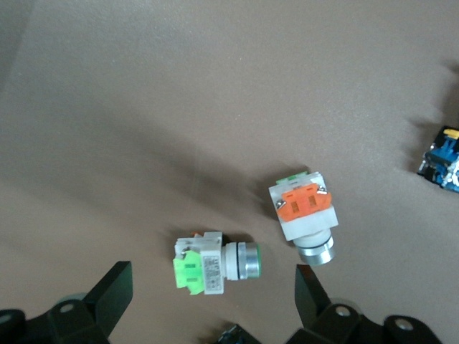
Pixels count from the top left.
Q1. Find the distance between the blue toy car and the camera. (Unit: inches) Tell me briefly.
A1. Approximately 7.3 inches.

